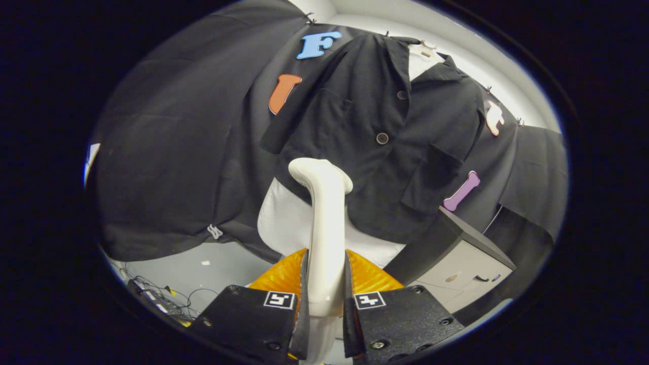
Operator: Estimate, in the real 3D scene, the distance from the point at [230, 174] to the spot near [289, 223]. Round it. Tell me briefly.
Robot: Roughly 71 centimeters in a straight line.
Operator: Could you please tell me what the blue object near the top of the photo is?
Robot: A letter F
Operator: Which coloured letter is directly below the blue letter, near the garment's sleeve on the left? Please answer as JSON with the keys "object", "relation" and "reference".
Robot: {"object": "orange letter", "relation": "below", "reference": "blue letter"}
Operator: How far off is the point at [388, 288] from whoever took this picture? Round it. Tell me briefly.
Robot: Maybe 7 centimeters.
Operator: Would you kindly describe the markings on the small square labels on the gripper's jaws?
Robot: Black-and-white square marker patterns
